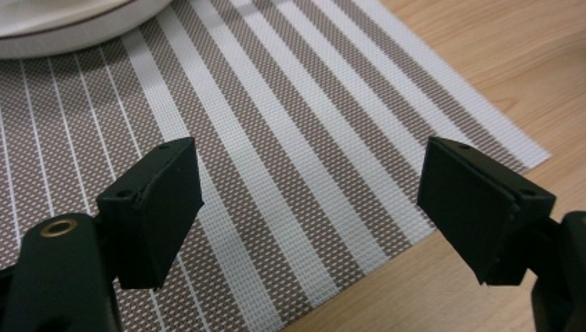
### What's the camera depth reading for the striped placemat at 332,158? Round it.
13 cm

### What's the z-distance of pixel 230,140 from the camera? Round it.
14 cm

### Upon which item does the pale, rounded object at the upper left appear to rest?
It appears to rest on the striped mat.

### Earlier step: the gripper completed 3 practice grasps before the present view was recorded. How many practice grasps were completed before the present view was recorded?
The gripper completed 3 practice grasps.

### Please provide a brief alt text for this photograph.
A robot gripper's two dark fingers are positioned above a table setting.

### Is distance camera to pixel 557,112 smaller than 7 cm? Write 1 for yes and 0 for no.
0

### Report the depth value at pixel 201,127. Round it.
14 cm

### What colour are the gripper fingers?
Black or very dark

